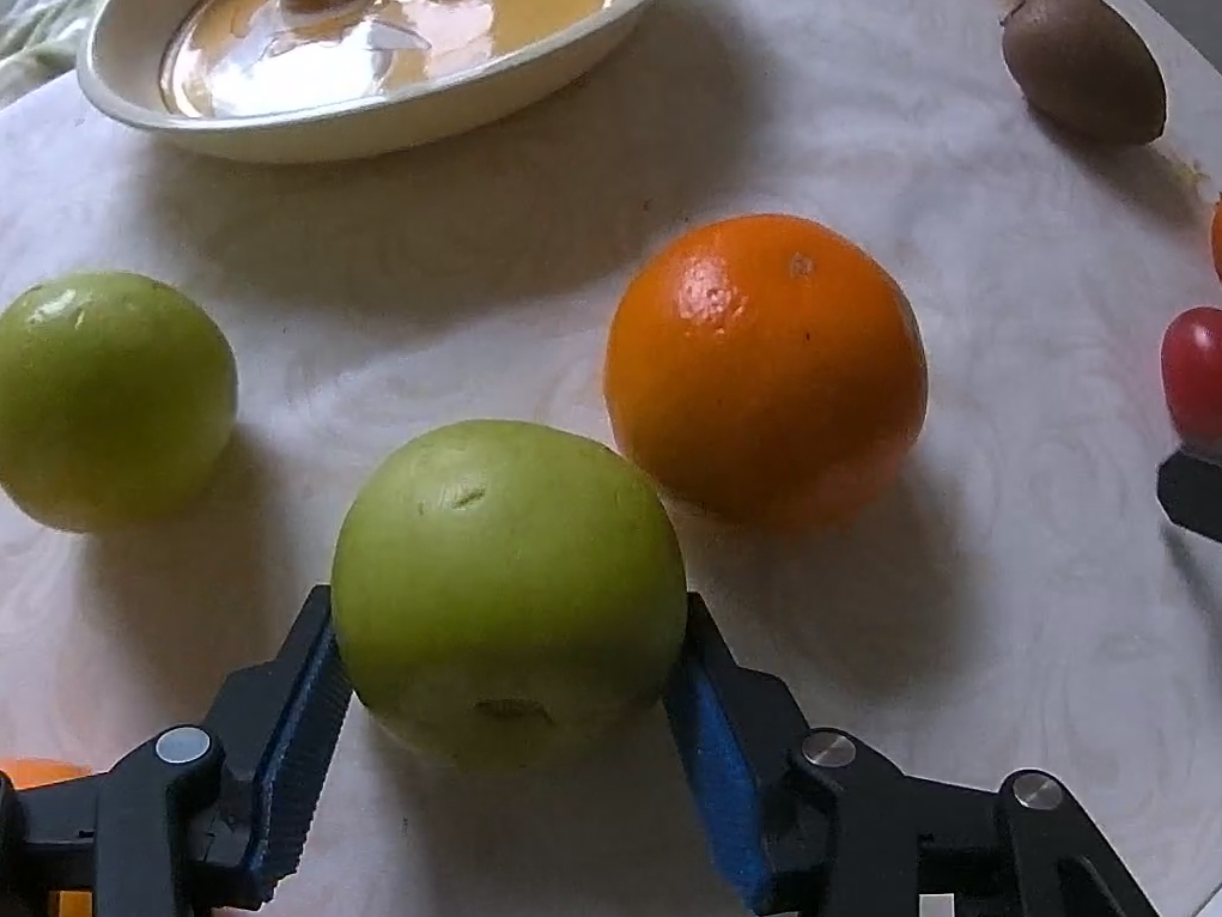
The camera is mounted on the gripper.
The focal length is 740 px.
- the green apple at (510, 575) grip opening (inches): 1.9
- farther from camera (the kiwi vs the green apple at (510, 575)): kiwi
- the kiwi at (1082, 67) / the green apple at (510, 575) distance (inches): 8.7
